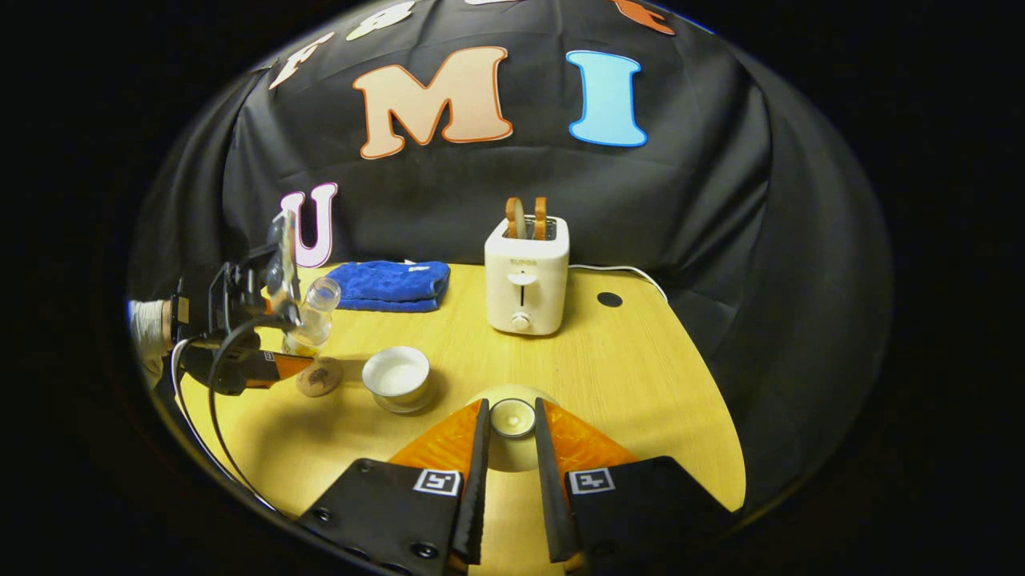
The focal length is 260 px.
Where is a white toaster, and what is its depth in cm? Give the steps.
Pixel: (524, 261)
Edges: (485, 272), (566, 277)
Size in pixels = sqrt((566 - 485)^2 + (277 - 272)^2) = 81 px
True size: about 11.5 cm
Distance from the camera = focal length * true size / size in pixels = 260 * 11.5 / 81 = 36.9 cm
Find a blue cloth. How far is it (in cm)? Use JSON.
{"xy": [386, 286], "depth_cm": 50.5}
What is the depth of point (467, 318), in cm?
46.4
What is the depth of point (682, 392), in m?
0.285
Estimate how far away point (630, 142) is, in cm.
40.4
